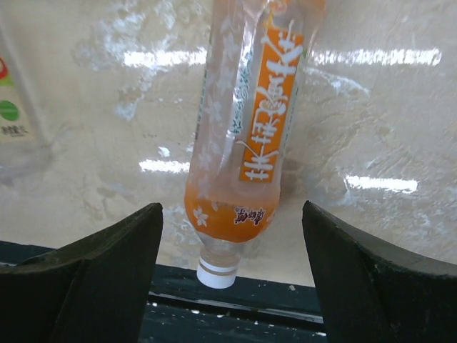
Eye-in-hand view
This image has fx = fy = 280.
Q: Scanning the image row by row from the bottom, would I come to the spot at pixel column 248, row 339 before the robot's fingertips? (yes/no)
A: Yes.
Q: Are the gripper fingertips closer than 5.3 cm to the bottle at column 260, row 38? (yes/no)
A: No.
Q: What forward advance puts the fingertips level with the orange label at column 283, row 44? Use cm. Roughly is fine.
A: The orange label at column 283, row 44 is 6 cm ahead.
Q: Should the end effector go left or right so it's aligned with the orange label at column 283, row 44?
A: Pretty sure it's right.
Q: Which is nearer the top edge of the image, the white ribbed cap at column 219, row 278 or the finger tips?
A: The finger tips are closer to the top edge than the white ribbed cap at column 219, row 278.
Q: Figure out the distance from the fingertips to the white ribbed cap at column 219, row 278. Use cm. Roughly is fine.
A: The fingertips are 8 cm from the white ribbed cap at column 219, row 278.
